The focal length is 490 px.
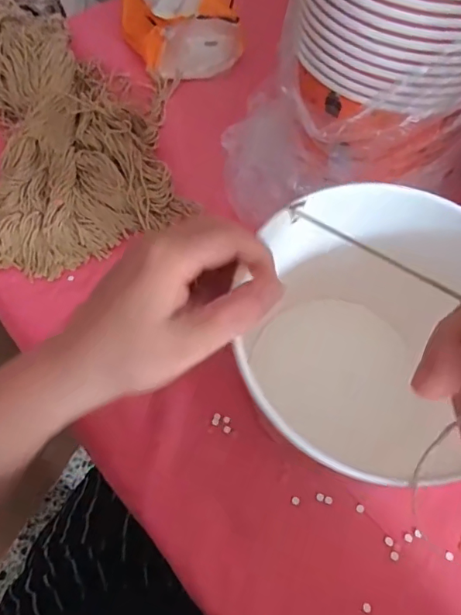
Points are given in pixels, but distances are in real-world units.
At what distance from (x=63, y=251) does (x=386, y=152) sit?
0.281m

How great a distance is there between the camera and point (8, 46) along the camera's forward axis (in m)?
0.500

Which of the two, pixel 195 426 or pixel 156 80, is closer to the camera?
pixel 195 426

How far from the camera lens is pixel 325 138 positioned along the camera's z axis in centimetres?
34.8

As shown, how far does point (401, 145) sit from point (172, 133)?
0.793ft

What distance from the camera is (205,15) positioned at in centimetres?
54.5

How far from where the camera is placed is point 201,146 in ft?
1.628

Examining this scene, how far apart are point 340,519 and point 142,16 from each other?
1.965ft

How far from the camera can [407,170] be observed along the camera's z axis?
1.334 feet

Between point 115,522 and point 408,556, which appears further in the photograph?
point 115,522

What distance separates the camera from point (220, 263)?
9.48 inches

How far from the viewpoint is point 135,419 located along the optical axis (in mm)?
355

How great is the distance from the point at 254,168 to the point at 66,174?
173 millimetres

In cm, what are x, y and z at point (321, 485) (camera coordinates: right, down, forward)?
(6.5, 12.7, 34.6)

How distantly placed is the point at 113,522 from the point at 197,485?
8.40 inches

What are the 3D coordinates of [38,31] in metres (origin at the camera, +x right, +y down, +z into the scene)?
(-0.207, -0.297, 0.528)

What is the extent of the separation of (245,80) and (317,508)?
17.35 inches

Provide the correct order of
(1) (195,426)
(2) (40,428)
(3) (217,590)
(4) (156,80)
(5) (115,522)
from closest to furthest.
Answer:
(2) (40,428) → (3) (217,590) → (1) (195,426) → (5) (115,522) → (4) (156,80)

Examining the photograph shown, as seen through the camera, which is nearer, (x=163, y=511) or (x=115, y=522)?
(x=163, y=511)

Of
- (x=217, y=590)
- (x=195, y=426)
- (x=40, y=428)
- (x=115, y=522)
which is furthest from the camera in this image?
(x=115, y=522)

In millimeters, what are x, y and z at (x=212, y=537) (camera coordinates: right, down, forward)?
(-12, 157, 329)

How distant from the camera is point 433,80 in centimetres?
31.5

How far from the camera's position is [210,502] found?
0.338 metres
